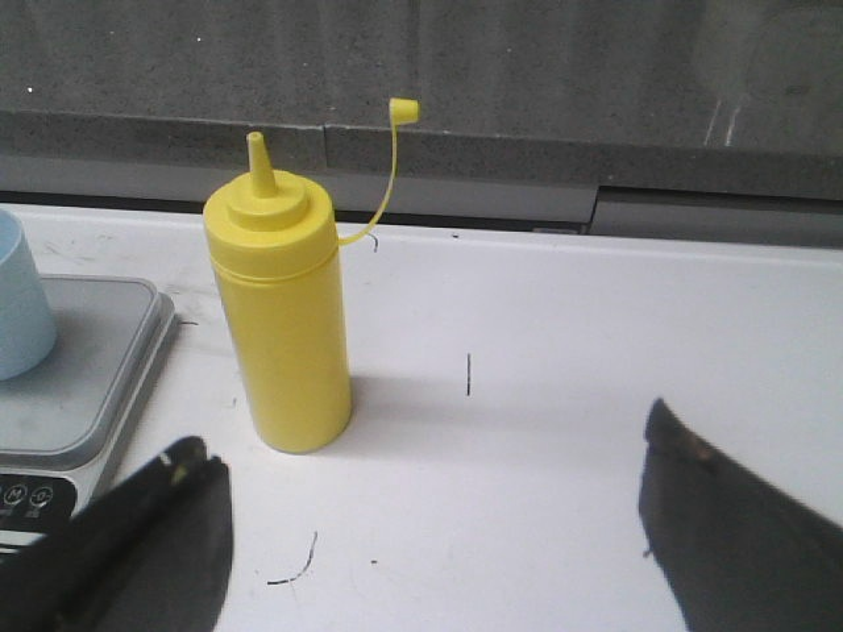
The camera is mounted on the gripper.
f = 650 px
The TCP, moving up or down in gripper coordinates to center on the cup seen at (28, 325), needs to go 3 in down.
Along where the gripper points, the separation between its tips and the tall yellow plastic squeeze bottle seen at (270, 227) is 7 in.
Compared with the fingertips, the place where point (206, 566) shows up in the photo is lower.
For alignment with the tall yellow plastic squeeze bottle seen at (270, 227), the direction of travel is left.
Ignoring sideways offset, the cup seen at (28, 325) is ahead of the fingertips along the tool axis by 10 in.
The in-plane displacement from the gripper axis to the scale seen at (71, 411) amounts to 8 in left and 5 in down.
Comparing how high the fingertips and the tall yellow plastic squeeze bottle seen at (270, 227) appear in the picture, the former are lower.
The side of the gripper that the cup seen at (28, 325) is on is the left.
